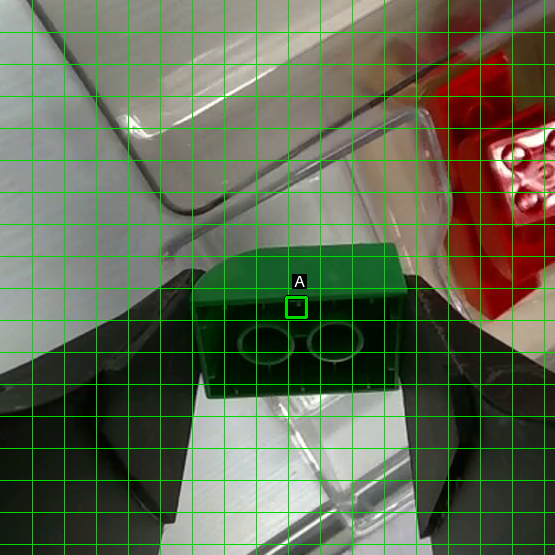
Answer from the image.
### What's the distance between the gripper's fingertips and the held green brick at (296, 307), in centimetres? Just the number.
1.3

